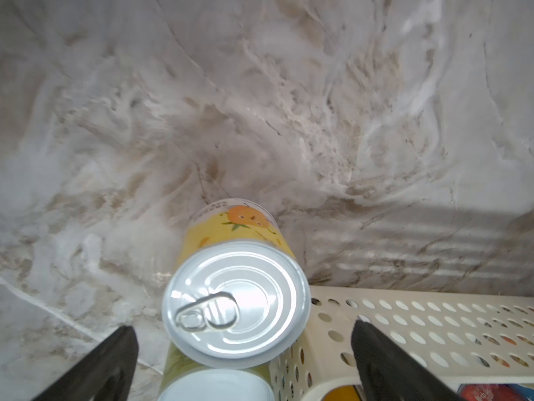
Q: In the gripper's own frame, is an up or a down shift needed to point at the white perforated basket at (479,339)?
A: down
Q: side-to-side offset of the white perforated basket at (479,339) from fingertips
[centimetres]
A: right 15.9
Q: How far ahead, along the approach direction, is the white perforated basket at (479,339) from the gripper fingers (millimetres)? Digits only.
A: 36
